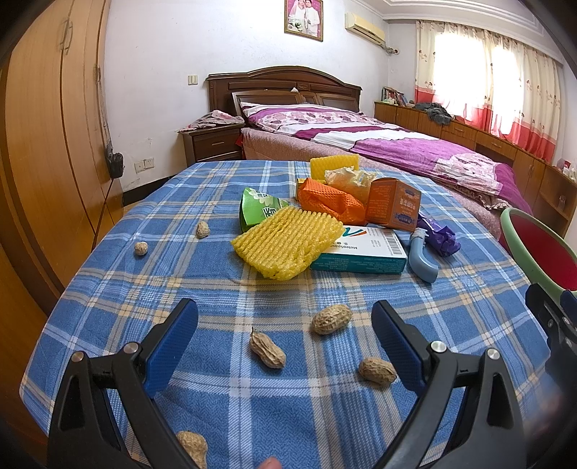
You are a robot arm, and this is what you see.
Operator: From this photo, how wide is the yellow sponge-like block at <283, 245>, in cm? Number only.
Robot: 8.2
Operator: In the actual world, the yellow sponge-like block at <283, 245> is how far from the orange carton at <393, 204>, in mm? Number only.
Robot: 119
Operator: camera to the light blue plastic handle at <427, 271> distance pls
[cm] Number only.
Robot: 17.1
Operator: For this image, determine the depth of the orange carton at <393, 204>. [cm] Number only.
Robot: 20.2
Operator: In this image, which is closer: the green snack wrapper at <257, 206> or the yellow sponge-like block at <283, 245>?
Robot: yellow sponge-like block
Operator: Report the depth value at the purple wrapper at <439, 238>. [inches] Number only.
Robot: 8.0
